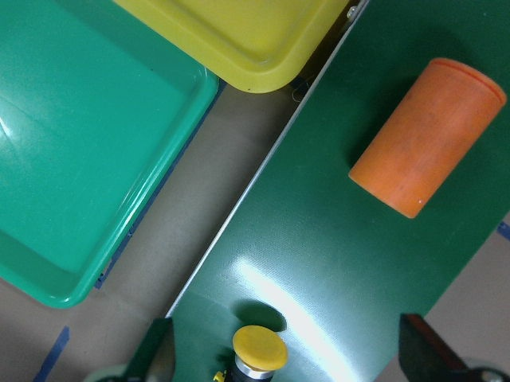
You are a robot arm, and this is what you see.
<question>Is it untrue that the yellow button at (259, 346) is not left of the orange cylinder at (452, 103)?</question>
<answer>yes</answer>
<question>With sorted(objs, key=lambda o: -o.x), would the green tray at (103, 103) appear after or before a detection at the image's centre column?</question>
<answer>after</answer>
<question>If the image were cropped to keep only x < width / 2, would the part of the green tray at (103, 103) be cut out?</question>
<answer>no</answer>
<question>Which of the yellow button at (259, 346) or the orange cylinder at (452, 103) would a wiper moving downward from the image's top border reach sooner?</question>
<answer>the orange cylinder</answer>
